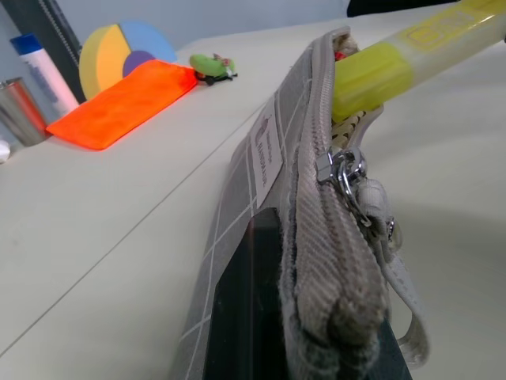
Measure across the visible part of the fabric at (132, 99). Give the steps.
Physical size ~ 19.8 cm
Edges: (69, 142), (183, 67)
Apparent size = sqrt((183 - 69)**2 + (142 - 67)**2) = 136 px
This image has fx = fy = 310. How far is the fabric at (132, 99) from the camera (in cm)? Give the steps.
Distance = focal length * physical size / apparent size = 310 * 19.8 / 136 = 45.1 cm
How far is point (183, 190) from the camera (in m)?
0.26
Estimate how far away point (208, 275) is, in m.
0.16
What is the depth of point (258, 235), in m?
0.07
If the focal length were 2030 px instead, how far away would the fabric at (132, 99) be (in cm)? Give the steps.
Distance = focal length * physical size / apparent size = 2030 * 19.8 / 136 = 295.5 cm
